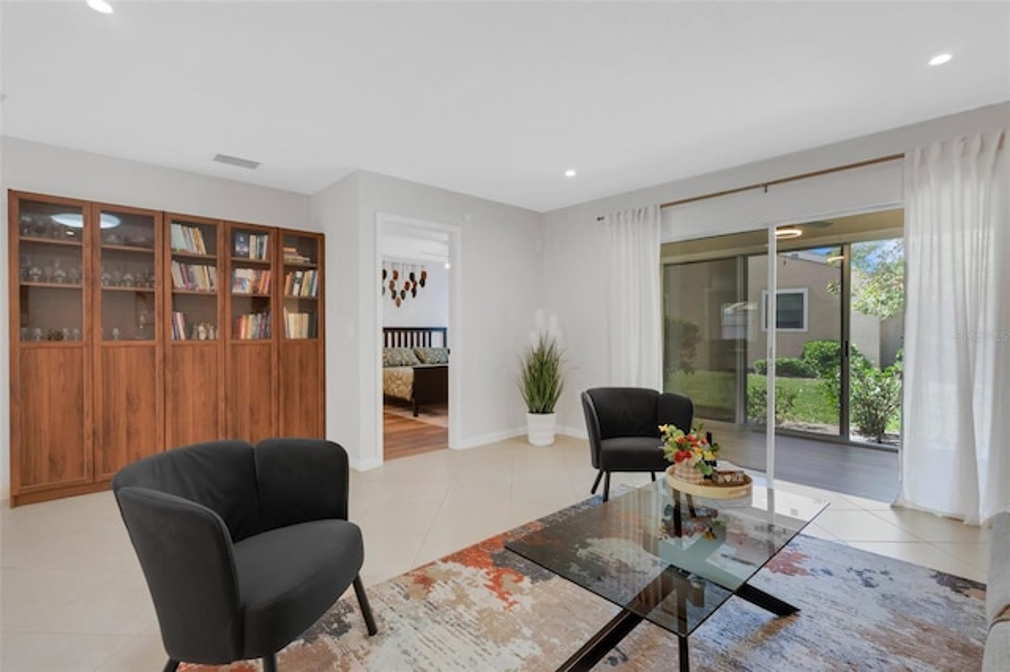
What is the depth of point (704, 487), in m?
2.135
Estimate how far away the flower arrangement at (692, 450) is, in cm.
221.3
